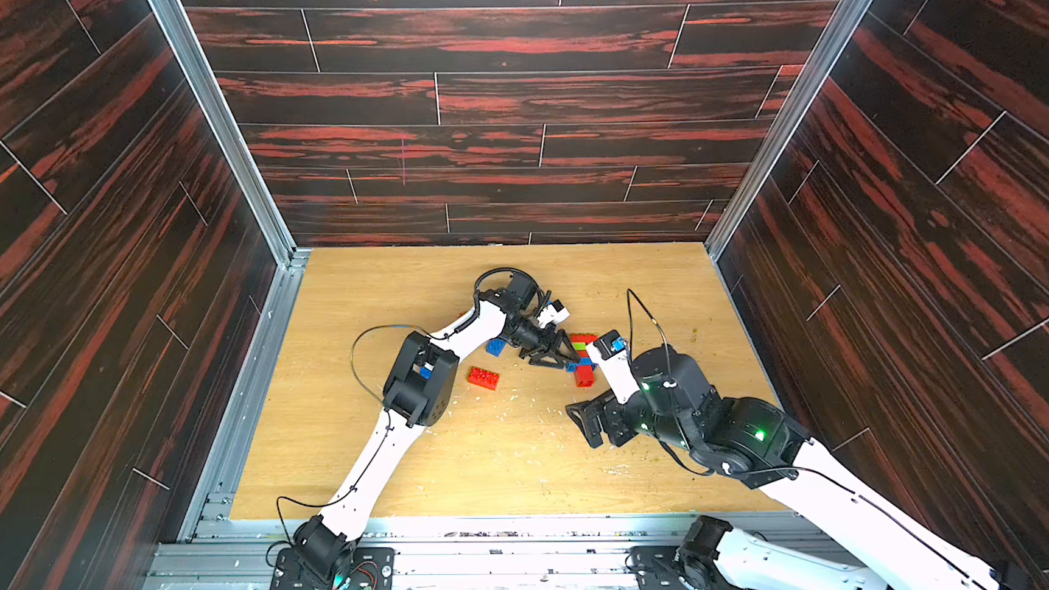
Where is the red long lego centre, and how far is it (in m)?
(478, 376), 0.967 m
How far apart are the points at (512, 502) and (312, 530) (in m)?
0.353
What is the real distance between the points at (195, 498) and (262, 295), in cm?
49.4
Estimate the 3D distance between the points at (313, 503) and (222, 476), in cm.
32.7
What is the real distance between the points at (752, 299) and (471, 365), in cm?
70.9
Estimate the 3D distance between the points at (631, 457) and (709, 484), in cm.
14.8
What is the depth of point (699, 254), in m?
1.225
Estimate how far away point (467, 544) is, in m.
0.807
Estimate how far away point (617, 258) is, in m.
1.213
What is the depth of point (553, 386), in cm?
98.1
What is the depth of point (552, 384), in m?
0.987
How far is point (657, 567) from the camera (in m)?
0.751
